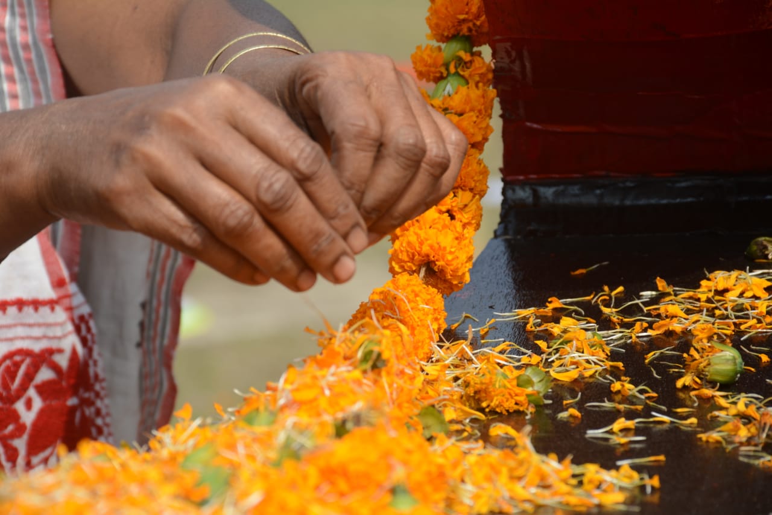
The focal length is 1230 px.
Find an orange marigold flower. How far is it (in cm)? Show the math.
Position in the image: (407, 310)
Endpoints: (370, 294), (444, 326)
Apparent span = √((444 − 370)² + (326 − 294)²) = 81 px
True span ≈ 4.4 cm
Depth = focal length × true span ÷ apparent span = 1230 × 4.4 ÷ 81 = 66.8 cm
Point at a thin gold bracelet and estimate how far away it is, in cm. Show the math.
Position in the image: (250, 35)
Endpoints: (207, 63), (297, 39)
Apparent span = √((297 − 207)² + (63 − 39)²) = 93 px
True span ≈ 5.2 cm
Depth = focal length × true span ÷ apparent span = 1230 × 5.2 ÷ 93 = 68.8 cm
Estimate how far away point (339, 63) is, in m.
0.577
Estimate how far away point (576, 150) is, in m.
0.895
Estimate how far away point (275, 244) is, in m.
0.540
